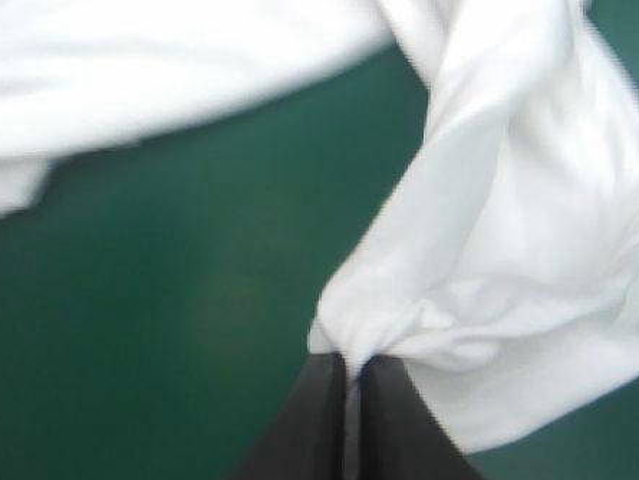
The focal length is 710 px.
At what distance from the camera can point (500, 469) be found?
0.27m

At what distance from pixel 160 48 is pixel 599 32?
19.7 cm

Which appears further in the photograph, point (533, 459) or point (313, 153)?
point (313, 153)

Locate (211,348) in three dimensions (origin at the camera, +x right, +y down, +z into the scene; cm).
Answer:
(-5.0, 5.1, 33.6)

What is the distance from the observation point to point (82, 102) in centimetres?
34.4

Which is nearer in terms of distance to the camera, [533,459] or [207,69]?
[533,459]

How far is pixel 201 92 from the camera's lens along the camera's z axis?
13.27 inches

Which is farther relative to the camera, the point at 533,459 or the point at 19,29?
the point at 19,29

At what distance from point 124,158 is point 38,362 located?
0.383 feet

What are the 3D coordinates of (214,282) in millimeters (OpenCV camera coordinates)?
(-50, 20, 340)

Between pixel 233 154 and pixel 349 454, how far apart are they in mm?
251

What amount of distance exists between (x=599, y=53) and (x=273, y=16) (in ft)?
0.48

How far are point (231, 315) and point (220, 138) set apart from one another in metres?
0.09

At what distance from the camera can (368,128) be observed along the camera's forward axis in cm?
31.3

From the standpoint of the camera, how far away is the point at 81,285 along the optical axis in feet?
1.24

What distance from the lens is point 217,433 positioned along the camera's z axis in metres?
0.33

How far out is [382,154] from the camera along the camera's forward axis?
12.12 inches

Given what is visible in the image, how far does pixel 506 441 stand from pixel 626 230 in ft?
0.29

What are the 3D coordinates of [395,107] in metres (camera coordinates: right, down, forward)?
(0.033, -0.058, 0.308)

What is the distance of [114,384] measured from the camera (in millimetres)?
358

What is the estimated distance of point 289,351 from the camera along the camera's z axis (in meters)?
0.32
